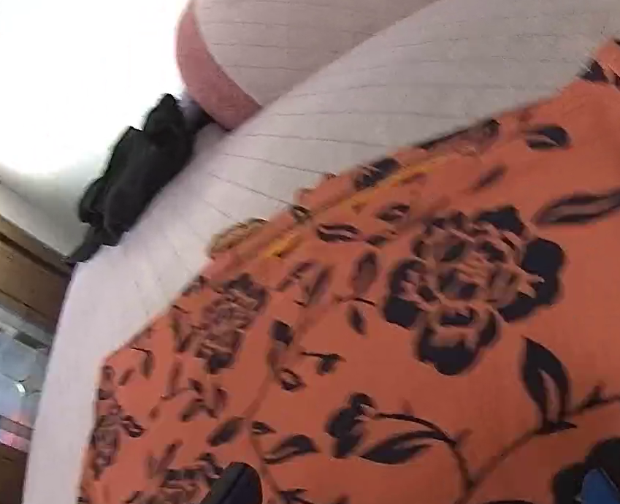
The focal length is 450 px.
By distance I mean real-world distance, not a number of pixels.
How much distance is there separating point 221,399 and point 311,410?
0.264 ft

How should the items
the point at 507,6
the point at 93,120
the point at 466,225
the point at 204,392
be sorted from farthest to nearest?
the point at 93,120 → the point at 507,6 → the point at 204,392 → the point at 466,225

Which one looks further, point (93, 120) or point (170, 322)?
point (93, 120)

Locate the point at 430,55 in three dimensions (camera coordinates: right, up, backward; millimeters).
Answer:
(97, 181, -369)

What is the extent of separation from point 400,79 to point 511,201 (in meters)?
0.238

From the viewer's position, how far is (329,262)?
0.245m

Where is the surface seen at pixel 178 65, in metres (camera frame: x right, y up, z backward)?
(-0.229, 0.310, -0.678)

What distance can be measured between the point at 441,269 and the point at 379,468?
0.286ft

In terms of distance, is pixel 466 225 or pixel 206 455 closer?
pixel 466 225

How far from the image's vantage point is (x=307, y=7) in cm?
54.5

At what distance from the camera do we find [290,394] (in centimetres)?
20.8

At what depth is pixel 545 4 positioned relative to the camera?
12.08 inches

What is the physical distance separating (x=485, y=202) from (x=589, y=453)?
120 millimetres

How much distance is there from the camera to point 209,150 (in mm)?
683

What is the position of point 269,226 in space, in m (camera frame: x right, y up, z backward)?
(-0.029, 0.019, -0.317)

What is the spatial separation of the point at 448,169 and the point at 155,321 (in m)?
0.270

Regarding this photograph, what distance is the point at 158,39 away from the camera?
88.5 cm

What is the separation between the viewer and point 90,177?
1.183 metres

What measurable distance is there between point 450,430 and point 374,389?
4.2 cm

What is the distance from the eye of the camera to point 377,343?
18.7 cm

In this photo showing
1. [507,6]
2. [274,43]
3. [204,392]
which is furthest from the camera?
[274,43]

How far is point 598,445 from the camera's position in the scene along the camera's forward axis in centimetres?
9.9

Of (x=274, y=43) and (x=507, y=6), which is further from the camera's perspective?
(x=274, y=43)
